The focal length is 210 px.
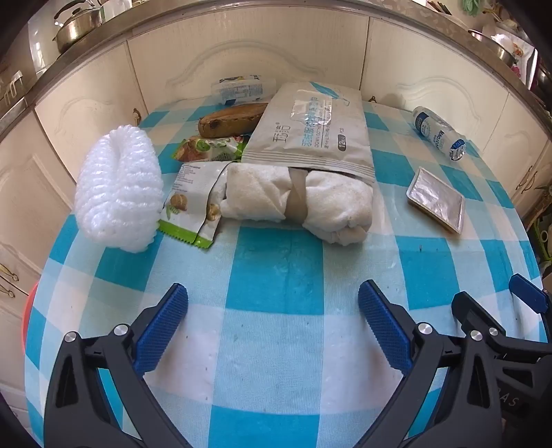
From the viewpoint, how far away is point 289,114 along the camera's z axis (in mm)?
161

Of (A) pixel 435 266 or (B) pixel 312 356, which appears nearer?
(B) pixel 312 356

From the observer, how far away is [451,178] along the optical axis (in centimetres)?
17.7

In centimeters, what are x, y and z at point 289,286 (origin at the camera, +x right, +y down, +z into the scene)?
(1.0, 3.6, 12.2)

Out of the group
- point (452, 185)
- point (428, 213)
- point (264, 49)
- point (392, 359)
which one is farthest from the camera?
point (264, 49)

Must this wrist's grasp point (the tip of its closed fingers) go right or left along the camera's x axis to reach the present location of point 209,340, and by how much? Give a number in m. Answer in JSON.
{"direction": "left", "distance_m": 0.036}

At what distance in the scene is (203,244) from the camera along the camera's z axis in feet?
0.45

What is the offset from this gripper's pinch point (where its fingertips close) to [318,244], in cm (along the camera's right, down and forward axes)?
(3.0, -2.2, 0.6)

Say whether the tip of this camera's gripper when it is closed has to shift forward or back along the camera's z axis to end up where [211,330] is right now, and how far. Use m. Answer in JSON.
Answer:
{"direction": "back", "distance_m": 0.024}

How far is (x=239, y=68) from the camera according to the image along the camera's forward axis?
0.27 m

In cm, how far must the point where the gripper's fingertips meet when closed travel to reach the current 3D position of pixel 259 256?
1.7

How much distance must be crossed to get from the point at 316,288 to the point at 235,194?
0.248 ft

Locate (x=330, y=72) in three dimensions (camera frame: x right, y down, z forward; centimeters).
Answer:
(9.4, -24.9, 26.8)

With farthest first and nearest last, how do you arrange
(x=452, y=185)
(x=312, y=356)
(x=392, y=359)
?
(x=452, y=185) > (x=312, y=356) > (x=392, y=359)

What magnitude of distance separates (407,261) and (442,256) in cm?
3.8

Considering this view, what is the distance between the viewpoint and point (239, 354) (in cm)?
9.9

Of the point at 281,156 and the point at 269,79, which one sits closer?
the point at 281,156

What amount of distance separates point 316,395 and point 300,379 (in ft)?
0.04

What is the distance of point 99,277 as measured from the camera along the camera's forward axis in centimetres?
12.3

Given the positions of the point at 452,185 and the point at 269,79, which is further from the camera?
the point at 269,79

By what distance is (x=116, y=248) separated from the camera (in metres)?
0.14

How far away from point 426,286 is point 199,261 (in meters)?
0.16

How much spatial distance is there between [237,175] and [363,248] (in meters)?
0.10

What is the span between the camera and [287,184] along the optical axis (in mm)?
125

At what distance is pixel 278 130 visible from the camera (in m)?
0.15

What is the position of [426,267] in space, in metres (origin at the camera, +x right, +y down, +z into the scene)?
(0.112, 0.031, 0.122)

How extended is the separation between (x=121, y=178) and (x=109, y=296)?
87 millimetres
